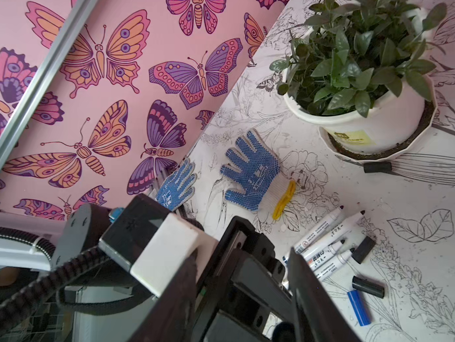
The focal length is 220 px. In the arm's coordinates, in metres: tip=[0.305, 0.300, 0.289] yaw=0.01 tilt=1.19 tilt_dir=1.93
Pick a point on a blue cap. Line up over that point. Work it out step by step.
Blue cap: pixel (358, 307)
Where the gripper would land: (388, 289)
Gap right in the picture ~ -0.037 m
Gap up in the picture ~ -0.017 m
Picture right, in the arm's axes = (cos(yaw), sin(yaw)) = (cos(0.01), sin(0.01)) = (1.000, 0.010)
Picture up, in the arm's axes = (-sin(yaw), cos(yaw)) = (-0.010, 1.000)
Move = gap right * picture right + gap up * picture up = -0.037 * (1.000, 0.010) + (-0.017) * (-0.010, 1.000) = (-0.037, -0.017) m
Target = tip + move = (0.305, 0.300) + (-0.037, -0.017) = (0.268, 0.283) m
Length of the move = sqrt((-0.037)**2 + (-0.017)**2) = 0.041 m
Lined up before the move (within 0.02 m)? 0.041 >= 0.02, so no
